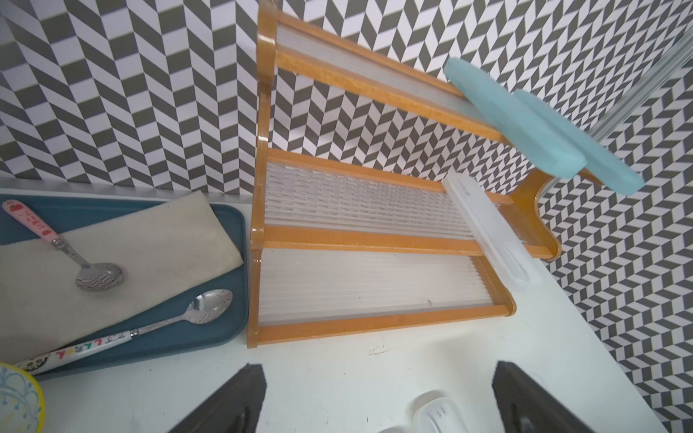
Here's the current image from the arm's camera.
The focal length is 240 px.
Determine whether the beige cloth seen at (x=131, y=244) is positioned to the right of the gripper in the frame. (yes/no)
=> no
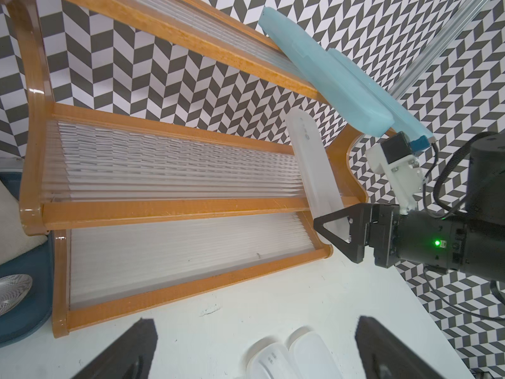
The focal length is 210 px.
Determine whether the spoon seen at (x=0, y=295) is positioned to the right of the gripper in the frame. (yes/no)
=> no
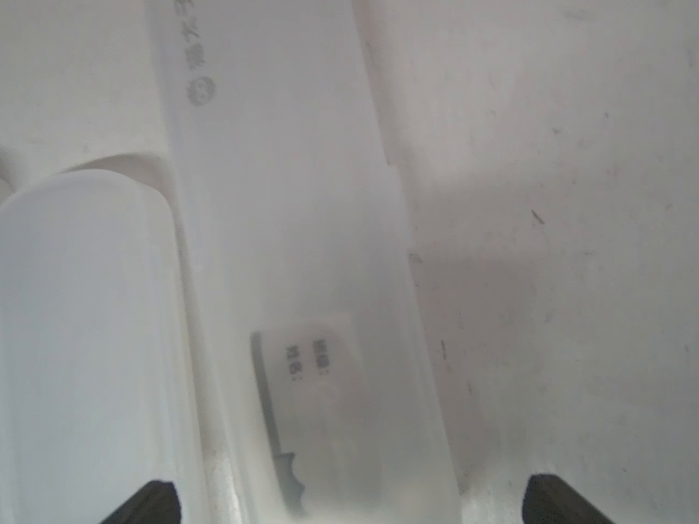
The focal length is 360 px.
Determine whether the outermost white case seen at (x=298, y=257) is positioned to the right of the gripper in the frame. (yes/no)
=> no
